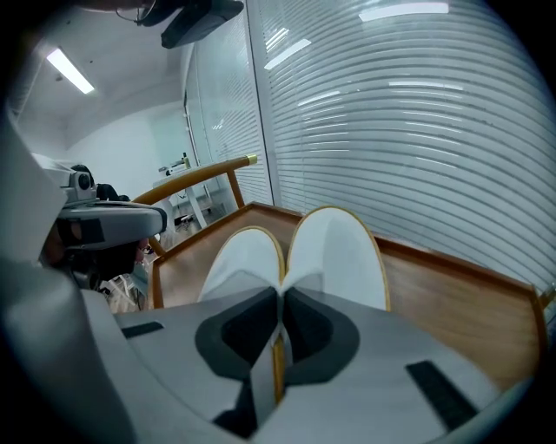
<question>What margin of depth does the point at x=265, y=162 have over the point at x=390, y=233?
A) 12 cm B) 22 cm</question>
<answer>B</answer>
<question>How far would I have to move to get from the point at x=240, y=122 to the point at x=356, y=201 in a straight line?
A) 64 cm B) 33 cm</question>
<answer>A</answer>
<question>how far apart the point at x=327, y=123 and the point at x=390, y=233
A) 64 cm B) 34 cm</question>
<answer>B</answer>
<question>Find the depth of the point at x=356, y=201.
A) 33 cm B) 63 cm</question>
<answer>A</answer>
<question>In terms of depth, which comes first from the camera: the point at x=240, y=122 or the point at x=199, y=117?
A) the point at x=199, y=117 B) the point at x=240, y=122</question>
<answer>B</answer>
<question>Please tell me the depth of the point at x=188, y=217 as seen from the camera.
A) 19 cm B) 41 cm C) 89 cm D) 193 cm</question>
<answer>D</answer>
